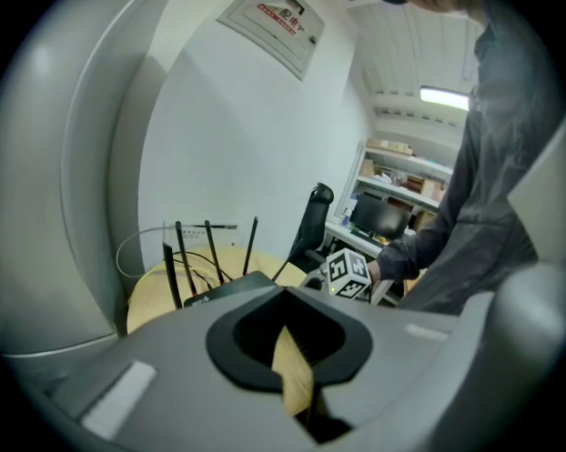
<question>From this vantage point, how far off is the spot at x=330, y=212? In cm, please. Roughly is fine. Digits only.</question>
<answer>171</answer>
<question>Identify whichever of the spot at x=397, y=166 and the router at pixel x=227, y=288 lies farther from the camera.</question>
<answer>spot at x=397, y=166</answer>
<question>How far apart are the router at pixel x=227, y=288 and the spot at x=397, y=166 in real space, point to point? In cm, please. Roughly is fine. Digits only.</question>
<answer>223</answer>
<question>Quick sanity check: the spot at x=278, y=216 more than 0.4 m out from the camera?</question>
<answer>yes</answer>
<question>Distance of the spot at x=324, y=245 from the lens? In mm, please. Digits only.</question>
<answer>1736</answer>
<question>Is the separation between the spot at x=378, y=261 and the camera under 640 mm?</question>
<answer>yes</answer>
